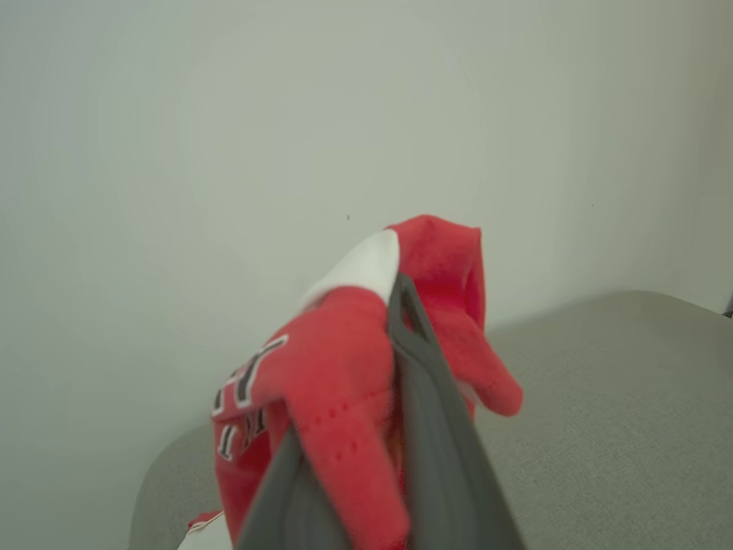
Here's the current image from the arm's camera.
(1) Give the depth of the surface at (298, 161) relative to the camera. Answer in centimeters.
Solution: 41.8cm
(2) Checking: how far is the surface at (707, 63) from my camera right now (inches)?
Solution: 23.5in
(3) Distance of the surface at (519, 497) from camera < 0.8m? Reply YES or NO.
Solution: YES
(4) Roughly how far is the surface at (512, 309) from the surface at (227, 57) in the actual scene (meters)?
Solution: 0.539m
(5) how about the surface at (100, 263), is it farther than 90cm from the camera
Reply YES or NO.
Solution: NO
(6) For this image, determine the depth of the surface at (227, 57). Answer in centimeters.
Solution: 35.3cm
